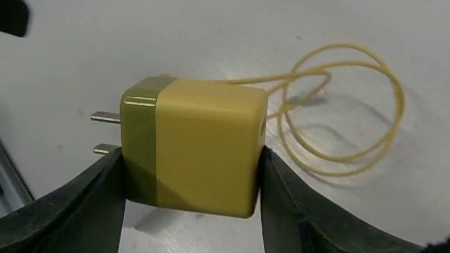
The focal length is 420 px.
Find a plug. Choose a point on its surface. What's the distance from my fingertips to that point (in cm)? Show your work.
Where the fingertips would meet: pixel (192, 159), depth ~ 14.9 cm
Plug: pixel (192, 133), depth ~ 12.8 cm
Forward = object depth - fingertip depth = 12.8 - 14.9 = -2.1 cm
Right of the fingertips ~ 0.1 cm
Down from the fingertips ~ -1.0 cm
Straight-line distance = sqrt(forward**2 + right**2 + down**2) = sqrt((-2.1)**2 + 0.1**2 + (-1.0)**2) = 2.3 cm
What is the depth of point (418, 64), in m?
0.340
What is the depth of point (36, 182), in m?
0.405
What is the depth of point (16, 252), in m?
0.065
